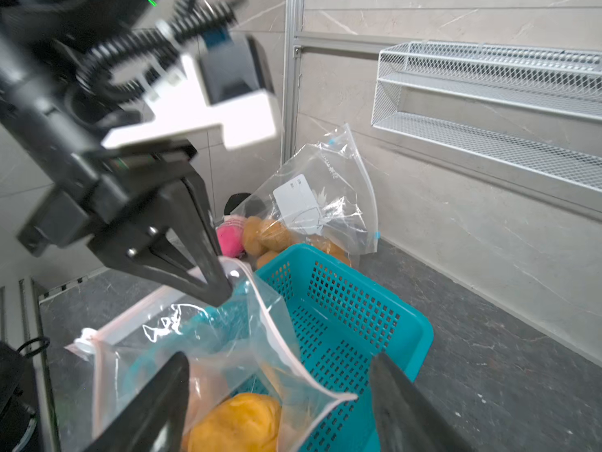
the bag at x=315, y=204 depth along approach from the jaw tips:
0.415 m
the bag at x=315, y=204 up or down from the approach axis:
down
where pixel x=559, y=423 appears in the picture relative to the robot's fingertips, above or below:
below
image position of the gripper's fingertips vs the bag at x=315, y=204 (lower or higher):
lower
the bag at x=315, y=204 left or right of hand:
right
